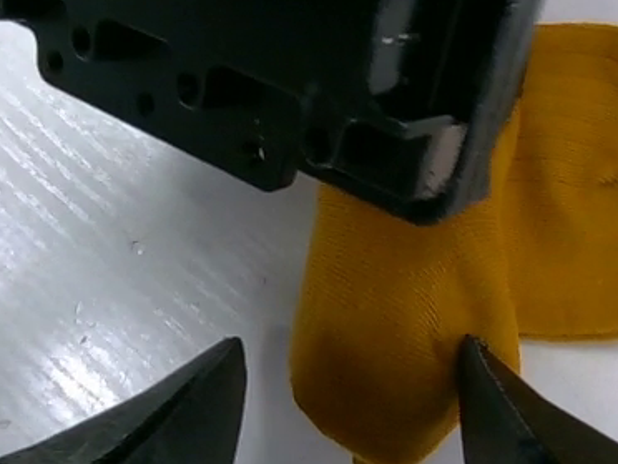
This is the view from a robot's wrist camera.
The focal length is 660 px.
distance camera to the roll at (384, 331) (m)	0.14
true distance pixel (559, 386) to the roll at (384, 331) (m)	0.06
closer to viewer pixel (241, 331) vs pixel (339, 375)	pixel (339, 375)
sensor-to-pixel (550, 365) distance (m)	0.17
